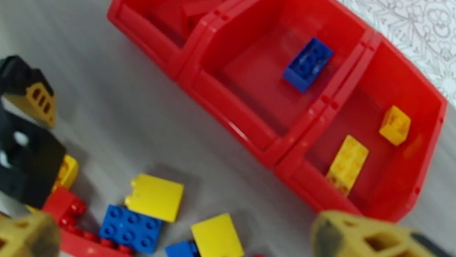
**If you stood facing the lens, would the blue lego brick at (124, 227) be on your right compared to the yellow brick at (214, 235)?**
Yes.

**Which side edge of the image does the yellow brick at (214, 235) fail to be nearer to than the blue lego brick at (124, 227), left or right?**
Left.

